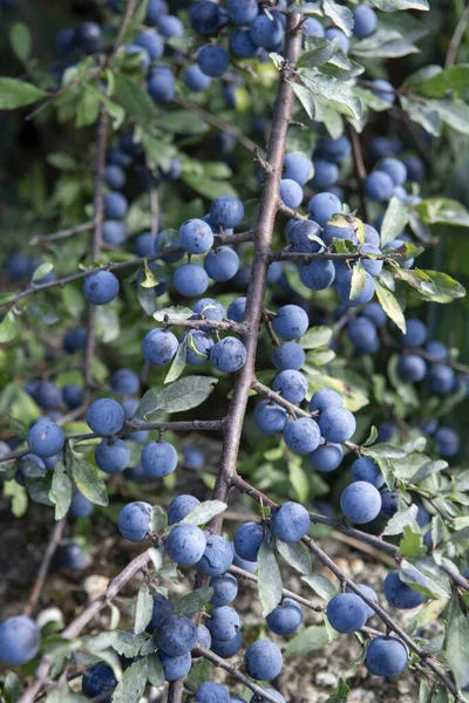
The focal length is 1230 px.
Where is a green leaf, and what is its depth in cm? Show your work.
Location: (176, 396)
Endpoints: (136, 411), (217, 381)
Size in pixels = √((217 - 136)² + (411 - 381)²) = 86 px
True size ≈ 2.7 cm
Depth = focal length × true size / size in pixels = 1230 × 2.7 / 86 = 38.6 cm
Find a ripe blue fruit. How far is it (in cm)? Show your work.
Location: (176, 635)
Endpoints: (164, 653), (188, 618)
Size in pixels = √((188 - 164)² + (653 - 618)²) = 42 px
True size ≈ 1.2 cm
Depth = focal length × true size / size in pixels = 1230 × 1.2 / 42 = 35.1 cm
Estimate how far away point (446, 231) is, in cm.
54.9
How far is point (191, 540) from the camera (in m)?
0.35
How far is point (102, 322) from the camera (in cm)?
53.4
